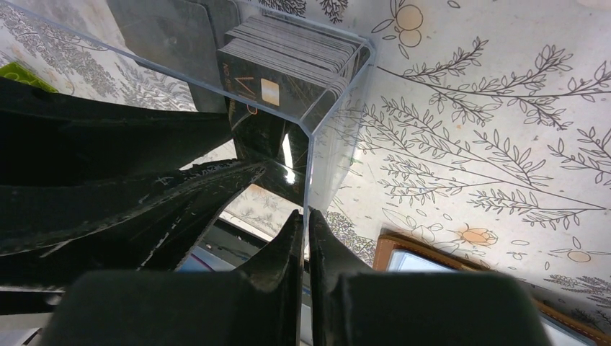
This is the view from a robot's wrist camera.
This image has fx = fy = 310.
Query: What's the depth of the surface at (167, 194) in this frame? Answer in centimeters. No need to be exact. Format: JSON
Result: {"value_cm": 11}
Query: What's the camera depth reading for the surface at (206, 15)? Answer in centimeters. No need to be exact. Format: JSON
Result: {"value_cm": 17}
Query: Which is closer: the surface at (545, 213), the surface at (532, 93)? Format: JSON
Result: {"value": "surface at (532, 93)"}
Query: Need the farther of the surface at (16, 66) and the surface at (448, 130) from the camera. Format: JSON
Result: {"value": "surface at (16, 66)"}
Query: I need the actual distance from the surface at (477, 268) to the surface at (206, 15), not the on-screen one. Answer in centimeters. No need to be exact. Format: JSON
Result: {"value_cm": 23}
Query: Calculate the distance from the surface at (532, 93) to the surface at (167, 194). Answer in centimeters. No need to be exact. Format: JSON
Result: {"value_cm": 14}
